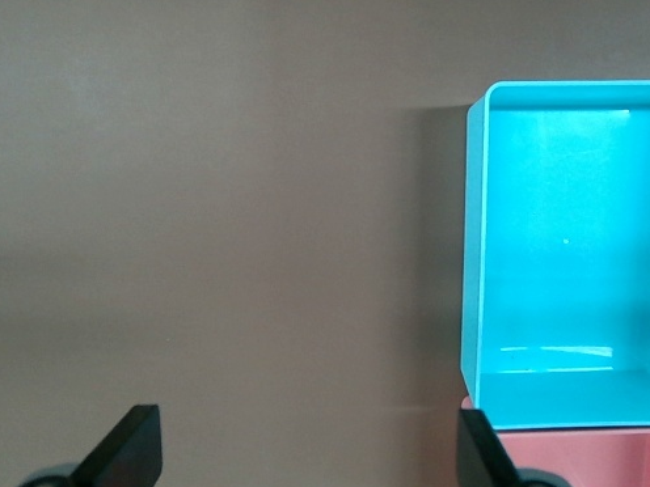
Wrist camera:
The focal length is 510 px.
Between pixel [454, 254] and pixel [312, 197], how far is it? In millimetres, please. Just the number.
164
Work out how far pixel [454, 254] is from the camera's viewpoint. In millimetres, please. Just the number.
544
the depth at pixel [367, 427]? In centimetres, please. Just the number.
58.5
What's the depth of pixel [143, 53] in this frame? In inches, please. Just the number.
20.2
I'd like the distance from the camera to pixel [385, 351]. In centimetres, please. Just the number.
56.7
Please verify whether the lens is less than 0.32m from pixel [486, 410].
No.
